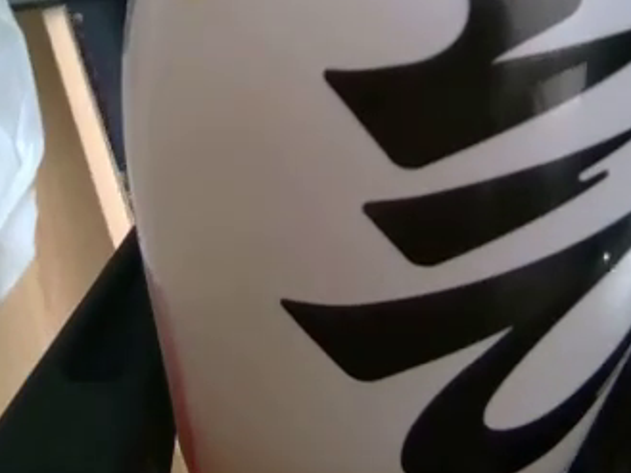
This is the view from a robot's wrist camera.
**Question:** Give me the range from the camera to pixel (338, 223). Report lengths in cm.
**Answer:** 6.1 centimetres.

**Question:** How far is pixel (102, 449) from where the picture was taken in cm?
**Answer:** 7.1 centimetres.

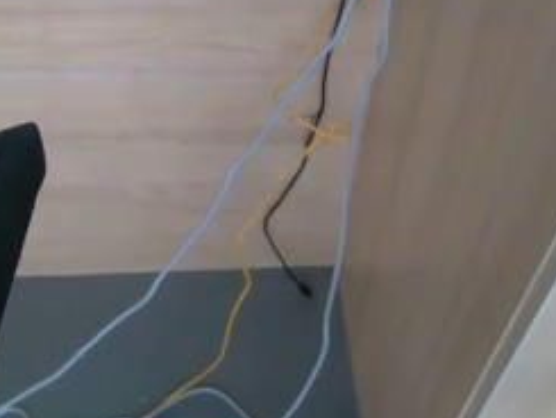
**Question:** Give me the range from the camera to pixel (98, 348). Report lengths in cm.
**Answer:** 114.8 centimetres.

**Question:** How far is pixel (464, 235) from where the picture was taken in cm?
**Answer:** 66.7 centimetres.

